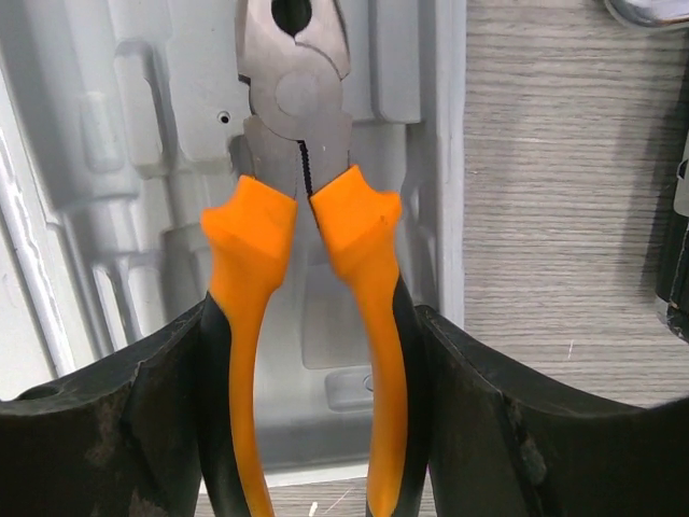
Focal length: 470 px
### Need depth of the steel nose at x=326, y=145 from the camera. Use a full sentence.
The distance from the camera to the steel nose at x=326, y=145 comes out to 11.1 cm.

### How far does the camera sit from the point at x=525, y=345? Use a full sentence.
The point at x=525, y=345 lies at roughly 17.8 cm from the camera.

### Distance, the steel nose at x=326, y=145 to the point at x=41, y=497? Use a full sentence.
The distance of the steel nose at x=326, y=145 from the point at x=41, y=497 is about 8.5 cm.

### Which one is closer to the lens, the point at x=41, y=497 or the point at x=194, y=140, in this image? Use a full sentence.
In this photo, of the point at x=41, y=497 and the point at x=194, y=140, the one closer to the camera is the point at x=41, y=497.

### I need to know if the point at x=417, y=269 is closer than 20 cm to the camera.
Yes

### The point at x=417, y=269 is how far from the point at x=525, y=345? Use a full sentence.
Measured in 3D, the distance from the point at x=525, y=345 to the point at x=417, y=269 is 5.9 cm.

### I need the actual distance from the point at x=322, y=475 to the point at x=39, y=41, not the on-screen one. Reply in plain English.
Straight-line distance, the point at x=322, y=475 to the point at x=39, y=41: 17.0 cm.

### How far into the scene is the point at x=322, y=475, counting from the camera? Use a full sentence.
The point at x=322, y=475 is at a depth of 18.0 cm.

